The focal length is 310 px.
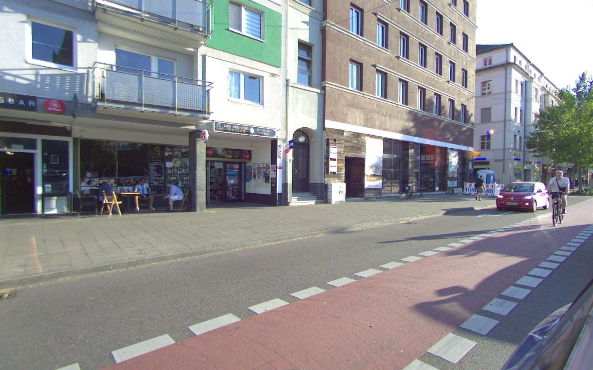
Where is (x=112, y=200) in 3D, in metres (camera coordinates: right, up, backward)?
(-6.16, -0.64, -10.48)

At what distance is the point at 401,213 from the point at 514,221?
3.83 metres

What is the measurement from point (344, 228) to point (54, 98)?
369 inches

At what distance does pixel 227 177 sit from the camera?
639 inches

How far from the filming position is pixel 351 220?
10411 mm

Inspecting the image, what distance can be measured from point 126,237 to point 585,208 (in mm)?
20804

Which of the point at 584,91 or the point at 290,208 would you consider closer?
the point at 290,208

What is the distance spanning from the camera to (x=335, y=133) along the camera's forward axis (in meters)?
16.8

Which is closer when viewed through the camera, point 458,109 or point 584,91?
point 458,109

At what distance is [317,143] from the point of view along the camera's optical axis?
16.4m

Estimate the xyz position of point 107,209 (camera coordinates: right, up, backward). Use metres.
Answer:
(-6.61, -0.97, -10.98)

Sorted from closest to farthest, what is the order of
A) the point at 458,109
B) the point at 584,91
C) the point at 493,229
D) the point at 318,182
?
1. the point at 493,229
2. the point at 318,182
3. the point at 458,109
4. the point at 584,91

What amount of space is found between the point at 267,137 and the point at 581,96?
3632 centimetres

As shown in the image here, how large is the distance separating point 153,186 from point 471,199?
1922 cm

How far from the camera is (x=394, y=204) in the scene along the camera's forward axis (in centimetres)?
1574

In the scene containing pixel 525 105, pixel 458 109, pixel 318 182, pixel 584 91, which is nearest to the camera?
pixel 318 182

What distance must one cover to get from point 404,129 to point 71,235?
1975 cm

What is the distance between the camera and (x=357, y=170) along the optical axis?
62.4 feet

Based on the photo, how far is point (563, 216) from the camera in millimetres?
10978

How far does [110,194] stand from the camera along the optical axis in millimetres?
10435

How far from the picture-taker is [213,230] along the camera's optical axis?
328 inches

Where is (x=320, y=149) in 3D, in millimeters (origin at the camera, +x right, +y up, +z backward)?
(1513, 1672, -16392)

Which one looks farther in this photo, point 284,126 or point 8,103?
point 284,126
